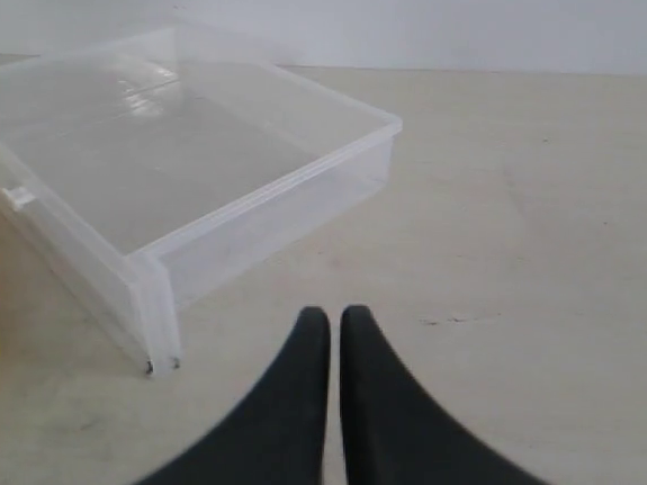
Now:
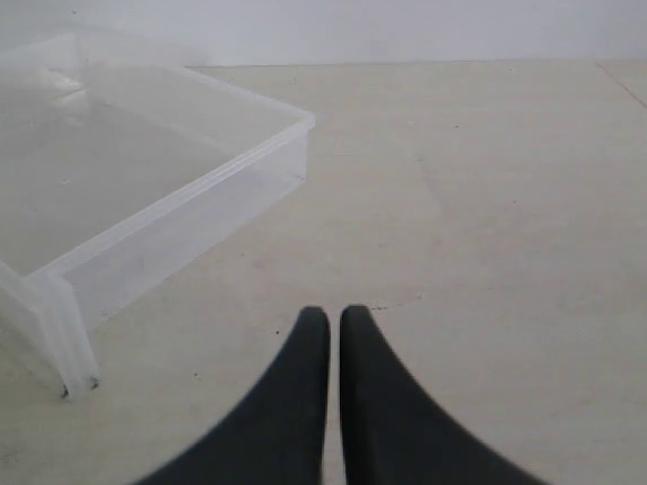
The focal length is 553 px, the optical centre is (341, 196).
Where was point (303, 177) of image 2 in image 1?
[383, 181]
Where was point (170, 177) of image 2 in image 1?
[254, 171]
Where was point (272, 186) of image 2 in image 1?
[353, 188]
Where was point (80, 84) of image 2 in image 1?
[176, 76]
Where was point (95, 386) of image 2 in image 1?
[176, 366]
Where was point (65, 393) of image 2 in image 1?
[150, 370]
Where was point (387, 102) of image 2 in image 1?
[471, 112]
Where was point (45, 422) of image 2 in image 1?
[130, 395]
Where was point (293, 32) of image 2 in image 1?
[380, 35]
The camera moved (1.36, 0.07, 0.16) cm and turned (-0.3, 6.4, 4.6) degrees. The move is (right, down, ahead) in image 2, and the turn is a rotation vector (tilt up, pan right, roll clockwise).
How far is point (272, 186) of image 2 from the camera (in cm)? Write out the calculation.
Match in image 1: (353, 188)
Lens distortion: small
With the camera's turn undone = (353, 188) rotated by (0.3, -6.4, -4.6) degrees = (290, 187)
Parallax in x = 290 - 272 = 18 px
Pixels from centre = 290 - 341 = -51 px
Depth = (focal length * move right - pixels from centre * move ahead) / parallax = (553 * 1.36 - (-51) * 0.16) / 18 = (752.08 - (-8.16)) / 18 = 760.24 / 18 = 42.2 cm
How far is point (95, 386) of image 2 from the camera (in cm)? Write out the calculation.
Match in image 1: (176, 366)
Lens distortion: small
With the camera's turn undone = (176, 366) rotated by (0.3, -6.4, -4.6) degrees = (121, 385)
Parallax in x = 121 - 95 = 26 px
Pixels from centre = 121 - 341 = -220 px
Depth = (focal length * move right - pixels from centre * move ahead) / parallax = (553 * 1.36 - (-220) * 0.16) / 26 = (752.08 - (-35.2)) / 26 = 787.28 / 26 = 30.3 cm
